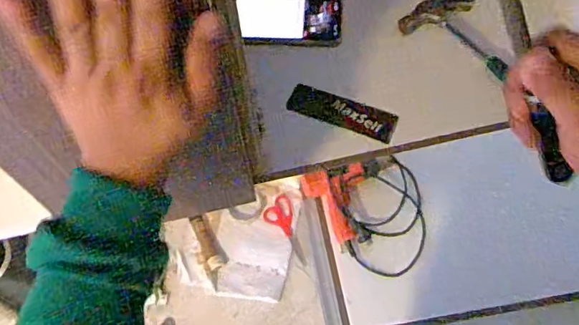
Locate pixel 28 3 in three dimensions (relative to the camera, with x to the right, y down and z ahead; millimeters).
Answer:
(-144, -87, 282)

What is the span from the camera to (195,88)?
1.122 ft

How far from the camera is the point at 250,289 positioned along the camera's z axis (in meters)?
1.139

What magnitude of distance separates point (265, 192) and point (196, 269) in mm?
245

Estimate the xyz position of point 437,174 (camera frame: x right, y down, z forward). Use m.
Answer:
(0.338, 0.027, 1.171)

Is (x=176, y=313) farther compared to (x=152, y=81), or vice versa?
(x=176, y=313)

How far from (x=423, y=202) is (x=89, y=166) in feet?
3.084

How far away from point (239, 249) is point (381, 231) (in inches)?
12.85

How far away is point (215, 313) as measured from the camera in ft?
3.662

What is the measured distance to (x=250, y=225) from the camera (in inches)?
47.61

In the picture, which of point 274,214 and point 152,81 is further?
point 274,214

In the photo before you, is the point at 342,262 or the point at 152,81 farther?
the point at 342,262

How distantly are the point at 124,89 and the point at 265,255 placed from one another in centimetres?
89.8

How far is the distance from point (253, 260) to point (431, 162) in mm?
466

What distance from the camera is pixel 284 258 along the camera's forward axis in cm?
116.8

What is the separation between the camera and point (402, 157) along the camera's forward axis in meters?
1.195

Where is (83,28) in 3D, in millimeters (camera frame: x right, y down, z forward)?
(-117, -76, 292)

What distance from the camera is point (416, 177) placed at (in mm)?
1191

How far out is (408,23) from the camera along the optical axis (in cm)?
68.6

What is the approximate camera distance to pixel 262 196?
1.240 metres

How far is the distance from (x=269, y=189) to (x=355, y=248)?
10.39 inches

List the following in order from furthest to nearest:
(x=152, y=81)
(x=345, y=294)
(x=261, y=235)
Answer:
1. (x=261, y=235)
2. (x=345, y=294)
3. (x=152, y=81)

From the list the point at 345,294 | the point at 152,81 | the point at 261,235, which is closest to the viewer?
the point at 152,81
